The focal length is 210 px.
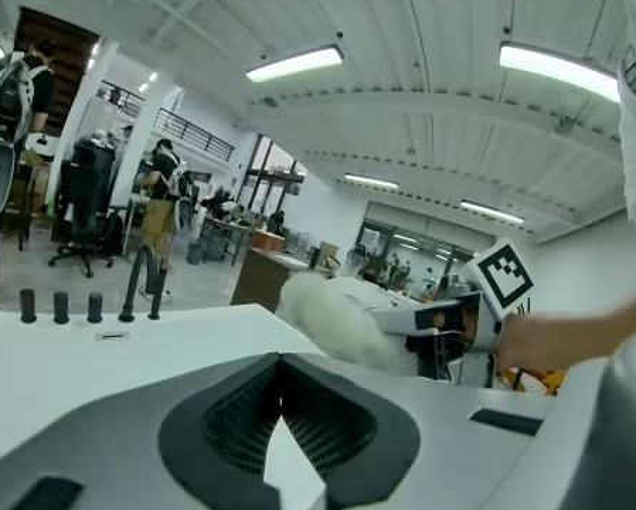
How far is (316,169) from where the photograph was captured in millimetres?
4560

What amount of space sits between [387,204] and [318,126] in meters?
2.580

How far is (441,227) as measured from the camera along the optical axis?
471.1cm

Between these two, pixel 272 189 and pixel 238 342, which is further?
pixel 272 189

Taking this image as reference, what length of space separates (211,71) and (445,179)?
13.211 ft

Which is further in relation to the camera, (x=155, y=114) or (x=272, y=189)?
(x=272, y=189)

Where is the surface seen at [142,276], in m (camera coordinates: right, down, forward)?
(-1.807, 0.246, 1.755)

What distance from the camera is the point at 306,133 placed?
3.657 m

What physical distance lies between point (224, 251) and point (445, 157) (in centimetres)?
395.5

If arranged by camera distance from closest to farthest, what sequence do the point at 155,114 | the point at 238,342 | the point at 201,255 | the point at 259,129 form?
the point at 238,342 < the point at 155,114 < the point at 201,255 < the point at 259,129

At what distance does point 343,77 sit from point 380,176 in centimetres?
237.1

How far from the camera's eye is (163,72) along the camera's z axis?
1710 millimetres

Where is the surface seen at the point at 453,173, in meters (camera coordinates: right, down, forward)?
(2.351, -1.343, 3.332)

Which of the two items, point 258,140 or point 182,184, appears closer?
point 182,184

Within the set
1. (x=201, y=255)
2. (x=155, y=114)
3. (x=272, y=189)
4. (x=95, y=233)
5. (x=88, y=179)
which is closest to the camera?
(x=88, y=179)

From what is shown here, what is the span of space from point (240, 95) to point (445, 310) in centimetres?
384.6

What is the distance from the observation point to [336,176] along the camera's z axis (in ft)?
15.587

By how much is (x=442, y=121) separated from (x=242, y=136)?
16.363 feet

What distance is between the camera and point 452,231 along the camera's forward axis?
4.626 m

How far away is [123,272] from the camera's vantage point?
5.334 feet

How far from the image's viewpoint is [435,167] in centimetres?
339.5

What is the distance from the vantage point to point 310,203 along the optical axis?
5.226m

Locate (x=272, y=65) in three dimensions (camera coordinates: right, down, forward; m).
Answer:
(-0.357, -1.841, 1.626)
